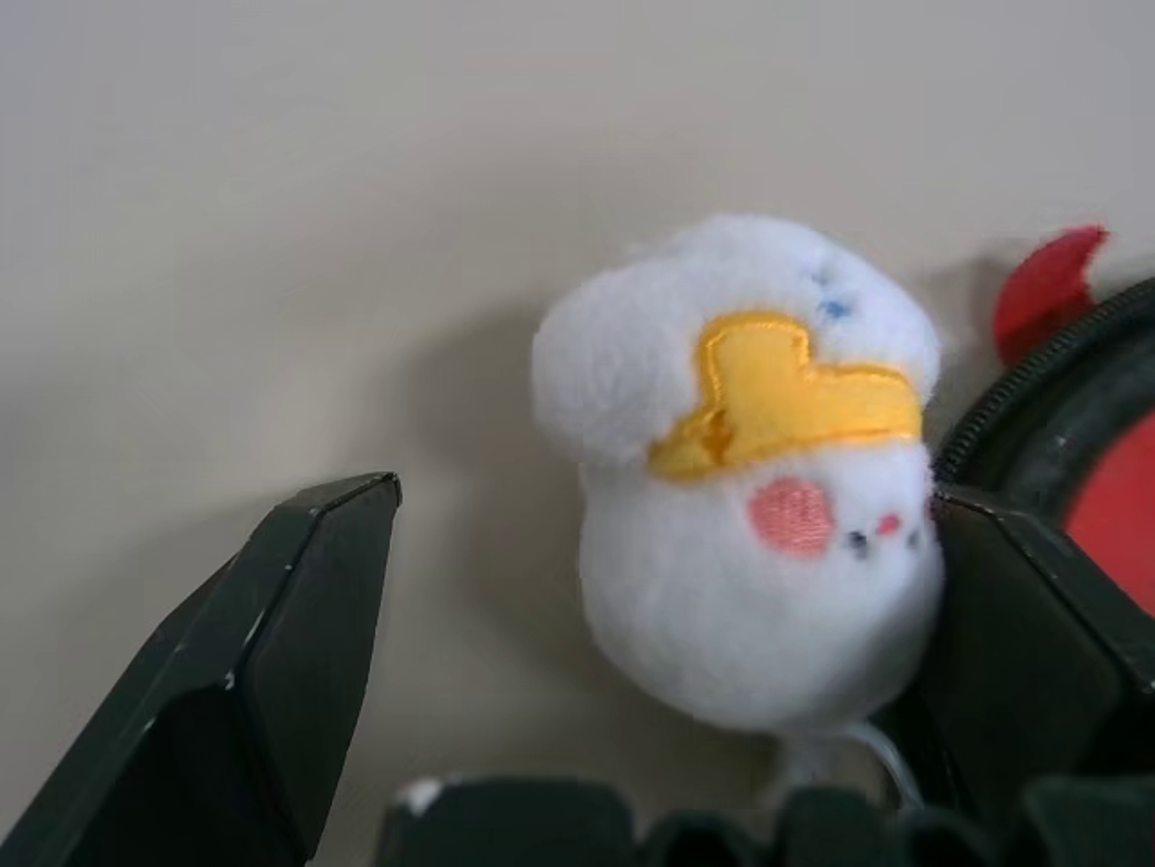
(1) The small white plush toy width?
a) 6.3 cm
b) 2.8 cm
c) 4.2 cm
Solution: c
(2) Tell me how long the small white plush toy is, end to end.
a) 9.8 cm
b) 15.0 cm
c) 23.1 cm
d) 6.4 cm
Solution: d
